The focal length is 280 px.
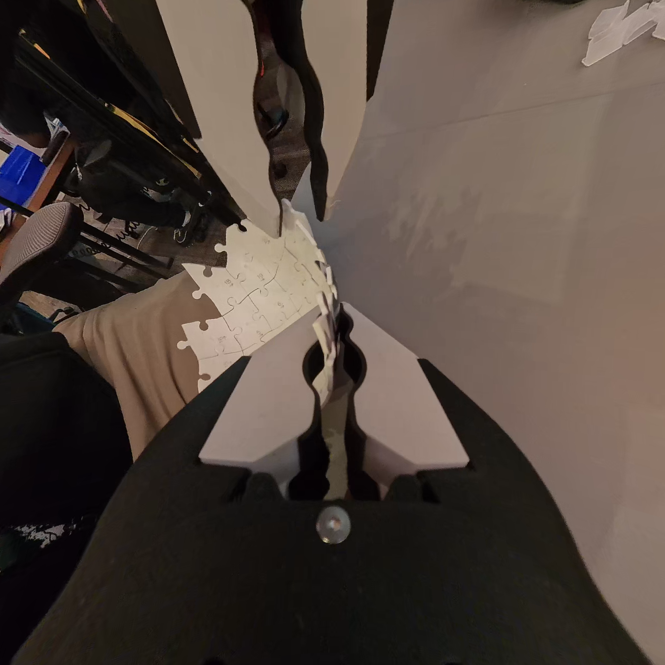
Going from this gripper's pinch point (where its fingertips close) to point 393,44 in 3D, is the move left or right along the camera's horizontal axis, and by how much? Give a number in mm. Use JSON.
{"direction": "right", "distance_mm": 56}

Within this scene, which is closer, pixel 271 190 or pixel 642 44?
pixel 271 190

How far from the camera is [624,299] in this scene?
11.2 cm

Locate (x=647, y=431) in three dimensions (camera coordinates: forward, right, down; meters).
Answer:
(0.097, 0.110, 0.035)

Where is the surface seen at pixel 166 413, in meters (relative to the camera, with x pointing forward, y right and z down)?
(0.286, -0.170, 0.083)

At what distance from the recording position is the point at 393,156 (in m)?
0.200

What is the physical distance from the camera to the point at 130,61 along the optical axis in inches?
32.83

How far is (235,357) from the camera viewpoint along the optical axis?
184mm

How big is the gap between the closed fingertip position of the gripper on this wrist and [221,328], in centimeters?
8.3

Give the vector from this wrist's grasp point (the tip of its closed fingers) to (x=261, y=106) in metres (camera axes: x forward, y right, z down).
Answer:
(1.670, -0.466, -1.461)

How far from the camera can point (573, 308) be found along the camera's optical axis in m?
0.119

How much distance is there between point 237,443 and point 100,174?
168.7 centimetres

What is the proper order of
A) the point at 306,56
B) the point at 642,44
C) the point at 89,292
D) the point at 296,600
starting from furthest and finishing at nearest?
the point at 89,292, the point at 642,44, the point at 306,56, the point at 296,600

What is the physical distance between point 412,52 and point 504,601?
1.136 ft

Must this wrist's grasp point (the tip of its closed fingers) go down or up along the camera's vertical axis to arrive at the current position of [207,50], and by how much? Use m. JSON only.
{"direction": "up", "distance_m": 0.073}

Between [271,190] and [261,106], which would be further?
[261,106]

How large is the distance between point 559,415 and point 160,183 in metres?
1.628

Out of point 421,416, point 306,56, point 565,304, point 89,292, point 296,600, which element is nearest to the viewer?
point 296,600

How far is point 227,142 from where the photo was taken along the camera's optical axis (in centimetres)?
10.5

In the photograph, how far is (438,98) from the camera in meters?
0.208

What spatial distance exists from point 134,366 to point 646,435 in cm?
37.8

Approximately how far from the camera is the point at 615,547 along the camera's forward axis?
93 mm

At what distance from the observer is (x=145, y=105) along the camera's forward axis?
0.983m

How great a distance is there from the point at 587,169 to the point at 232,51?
0.162 m

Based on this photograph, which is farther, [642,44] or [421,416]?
[642,44]

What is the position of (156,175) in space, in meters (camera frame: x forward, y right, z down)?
(1.249, -0.790, -0.702)

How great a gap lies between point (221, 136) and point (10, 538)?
0.265 meters
